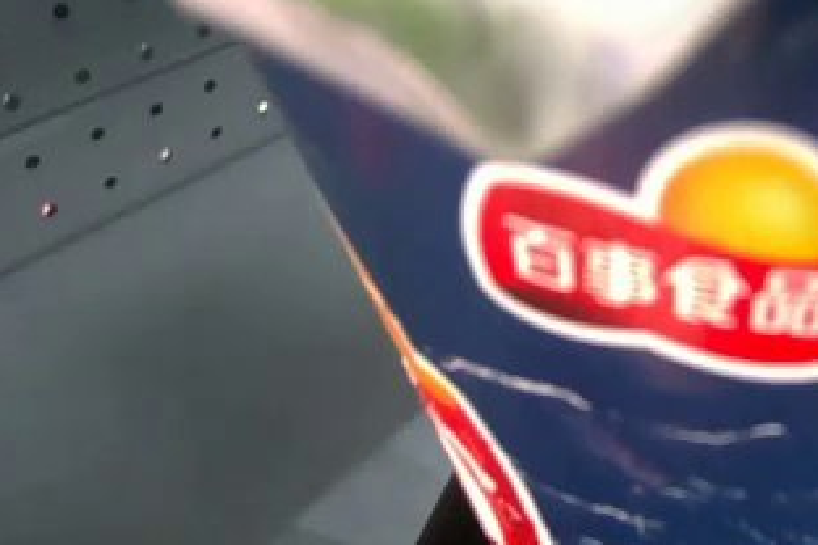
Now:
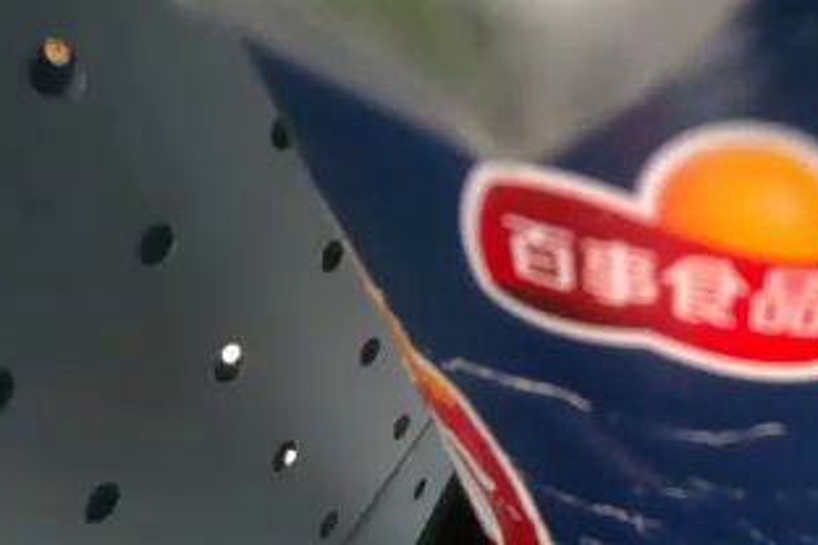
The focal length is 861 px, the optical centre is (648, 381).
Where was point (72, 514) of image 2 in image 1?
out of view
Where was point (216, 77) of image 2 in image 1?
out of view
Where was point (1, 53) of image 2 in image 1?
out of view
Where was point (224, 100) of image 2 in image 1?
out of view
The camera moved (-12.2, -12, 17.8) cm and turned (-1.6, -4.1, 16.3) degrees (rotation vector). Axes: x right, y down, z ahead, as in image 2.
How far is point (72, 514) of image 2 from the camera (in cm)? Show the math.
Match in image 1: out of view, so can't triangulate
Depth by eye ≈ 10.1 cm
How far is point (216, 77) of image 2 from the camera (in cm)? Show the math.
Match in image 1: out of view, so can't triangulate
Depth by eye ≈ 9.8 cm
